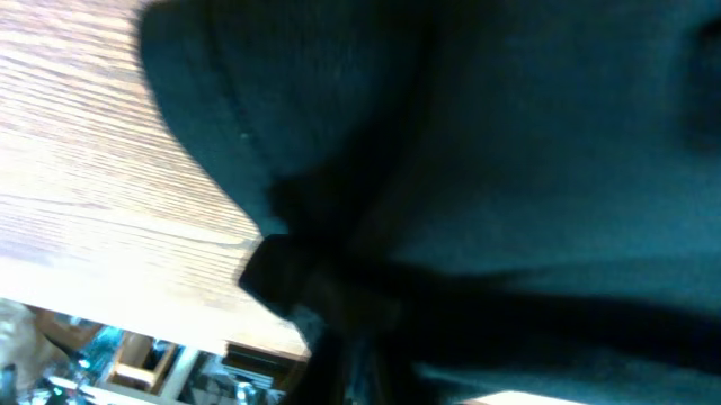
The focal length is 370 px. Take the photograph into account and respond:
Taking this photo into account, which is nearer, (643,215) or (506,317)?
(643,215)

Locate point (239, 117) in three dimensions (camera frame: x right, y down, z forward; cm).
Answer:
(-3.7, -2.6, 11.0)

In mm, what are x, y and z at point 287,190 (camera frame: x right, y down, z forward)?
(-26, -4, 130)

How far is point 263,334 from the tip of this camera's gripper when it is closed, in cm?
23.7

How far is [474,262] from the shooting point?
137 mm

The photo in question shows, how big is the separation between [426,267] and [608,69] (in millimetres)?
85

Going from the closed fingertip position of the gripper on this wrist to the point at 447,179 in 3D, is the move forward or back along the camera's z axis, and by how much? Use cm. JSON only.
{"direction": "forward", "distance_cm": 2.1}

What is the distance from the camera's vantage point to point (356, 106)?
10.1cm

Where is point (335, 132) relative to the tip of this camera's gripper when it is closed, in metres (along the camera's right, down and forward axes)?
(-0.007, -0.055, 0.014)

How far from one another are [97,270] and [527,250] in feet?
0.988

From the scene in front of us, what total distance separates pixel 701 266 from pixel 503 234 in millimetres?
68

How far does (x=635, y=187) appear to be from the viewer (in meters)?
0.104

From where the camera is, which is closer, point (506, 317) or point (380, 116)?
point (380, 116)

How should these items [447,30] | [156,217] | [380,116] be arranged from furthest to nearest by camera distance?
1. [156,217]
2. [380,116]
3. [447,30]

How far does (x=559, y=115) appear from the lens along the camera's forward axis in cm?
9.4

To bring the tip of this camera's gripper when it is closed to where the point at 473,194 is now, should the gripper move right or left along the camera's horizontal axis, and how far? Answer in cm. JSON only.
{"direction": "right", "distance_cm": 3.7}

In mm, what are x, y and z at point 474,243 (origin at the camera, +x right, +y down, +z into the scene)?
(41, 15, 131)

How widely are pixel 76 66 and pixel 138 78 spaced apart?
0.023 meters

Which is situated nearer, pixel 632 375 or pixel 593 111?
pixel 593 111

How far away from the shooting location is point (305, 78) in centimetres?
9.7

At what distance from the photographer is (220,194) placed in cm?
16.0

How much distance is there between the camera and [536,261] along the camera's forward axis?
0.133m

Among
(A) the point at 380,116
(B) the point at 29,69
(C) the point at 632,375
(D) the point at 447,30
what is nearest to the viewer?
(D) the point at 447,30

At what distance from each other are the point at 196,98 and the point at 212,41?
0.022 m

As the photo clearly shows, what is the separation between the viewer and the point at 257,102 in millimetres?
105

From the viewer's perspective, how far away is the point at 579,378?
0.152 meters
